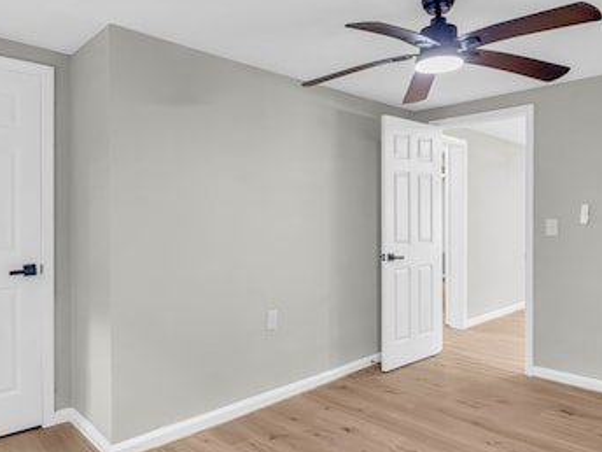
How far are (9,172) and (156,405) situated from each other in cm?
158

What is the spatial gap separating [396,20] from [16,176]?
7.55 ft

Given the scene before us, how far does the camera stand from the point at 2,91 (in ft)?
8.69

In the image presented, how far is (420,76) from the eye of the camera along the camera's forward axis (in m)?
2.48

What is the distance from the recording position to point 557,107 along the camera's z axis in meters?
3.73

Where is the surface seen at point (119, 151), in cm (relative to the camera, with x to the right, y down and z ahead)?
(-98, -40, 253)

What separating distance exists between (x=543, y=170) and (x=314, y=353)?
2311 millimetres

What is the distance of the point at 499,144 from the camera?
20.3 feet

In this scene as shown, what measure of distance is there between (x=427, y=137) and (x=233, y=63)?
6.73ft

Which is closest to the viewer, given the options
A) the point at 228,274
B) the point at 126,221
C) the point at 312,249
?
the point at 126,221

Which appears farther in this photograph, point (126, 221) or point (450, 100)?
point (450, 100)

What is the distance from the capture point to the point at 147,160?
2643mm

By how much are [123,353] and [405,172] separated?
2706 mm

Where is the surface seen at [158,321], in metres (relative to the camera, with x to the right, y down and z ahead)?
(-0.82, 0.55, 2.69)

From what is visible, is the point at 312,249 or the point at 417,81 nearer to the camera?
the point at 417,81

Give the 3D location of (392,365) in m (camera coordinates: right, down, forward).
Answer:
(0.76, 1.16, 3.99)

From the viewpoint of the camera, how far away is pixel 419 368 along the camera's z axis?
4068 mm

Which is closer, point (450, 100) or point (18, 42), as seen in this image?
point (18, 42)

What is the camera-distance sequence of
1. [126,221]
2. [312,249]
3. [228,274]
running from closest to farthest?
1. [126,221]
2. [228,274]
3. [312,249]

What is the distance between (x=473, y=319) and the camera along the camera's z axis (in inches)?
221

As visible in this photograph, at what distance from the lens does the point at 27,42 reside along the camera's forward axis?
2.73 meters

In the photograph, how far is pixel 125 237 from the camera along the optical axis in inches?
100

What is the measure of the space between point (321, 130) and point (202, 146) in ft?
3.72
